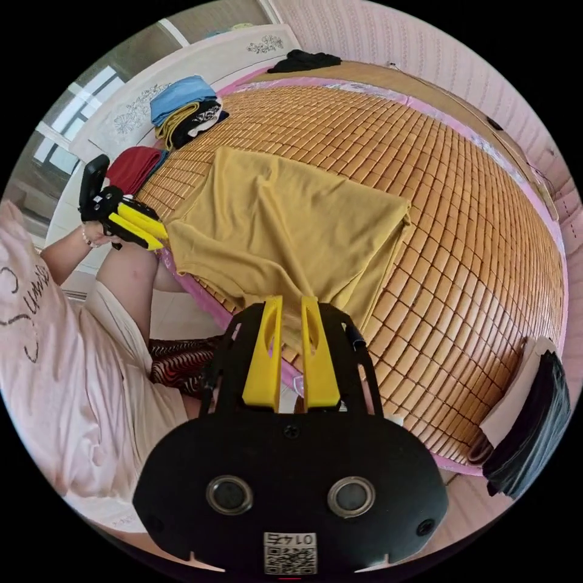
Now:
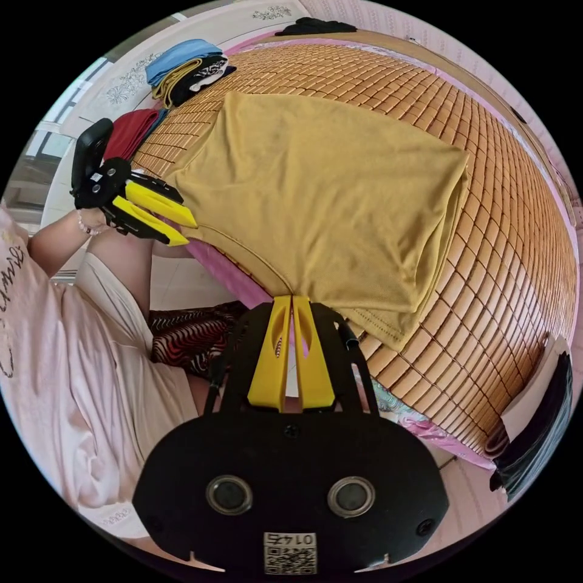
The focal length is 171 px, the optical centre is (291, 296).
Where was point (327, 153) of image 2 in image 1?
[287, 215]
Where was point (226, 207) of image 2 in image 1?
[213, 260]
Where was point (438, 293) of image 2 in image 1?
[381, 320]
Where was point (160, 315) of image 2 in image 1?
[158, 343]
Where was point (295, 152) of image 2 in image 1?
[263, 214]
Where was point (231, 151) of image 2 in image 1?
[217, 210]
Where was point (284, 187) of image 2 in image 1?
[255, 245]
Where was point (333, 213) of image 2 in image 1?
[289, 265]
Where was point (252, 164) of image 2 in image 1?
[232, 224]
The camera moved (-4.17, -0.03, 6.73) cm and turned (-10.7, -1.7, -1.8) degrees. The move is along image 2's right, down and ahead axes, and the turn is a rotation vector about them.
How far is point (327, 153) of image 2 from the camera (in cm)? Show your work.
In image 1: (287, 215)
Lens distortion: too large to triangulate
Depth by eye: about 17.6 cm
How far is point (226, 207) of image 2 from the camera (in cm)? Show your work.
In image 1: (213, 260)
Lens distortion: too large to triangulate
Depth by eye: about 21.6 cm
